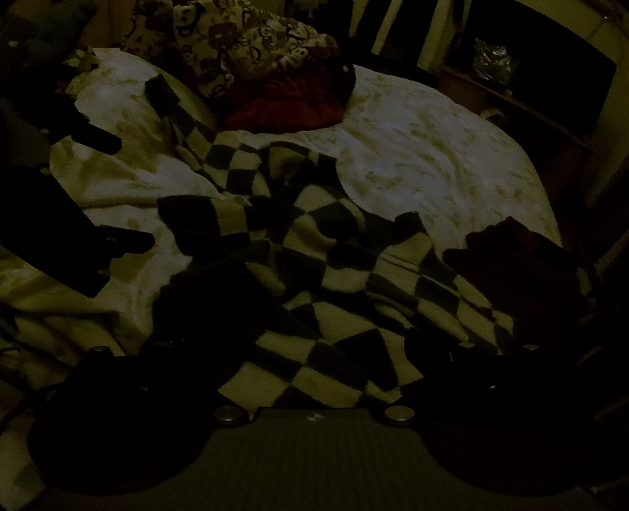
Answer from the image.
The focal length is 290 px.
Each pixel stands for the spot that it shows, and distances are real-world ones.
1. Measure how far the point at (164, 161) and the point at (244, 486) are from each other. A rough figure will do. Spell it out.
forty-three centimetres
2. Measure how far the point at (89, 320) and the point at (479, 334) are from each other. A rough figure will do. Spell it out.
thirty-seven centimetres
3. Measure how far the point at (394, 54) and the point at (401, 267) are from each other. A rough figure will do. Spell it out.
one hundred seventy-five centimetres
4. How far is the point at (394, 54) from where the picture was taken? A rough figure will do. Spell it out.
one hundred forty-seven centimetres
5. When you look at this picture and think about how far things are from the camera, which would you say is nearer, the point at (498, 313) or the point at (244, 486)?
the point at (244, 486)
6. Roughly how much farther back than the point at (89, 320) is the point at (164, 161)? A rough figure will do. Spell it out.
eighteen centimetres
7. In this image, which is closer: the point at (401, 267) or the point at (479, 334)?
the point at (479, 334)
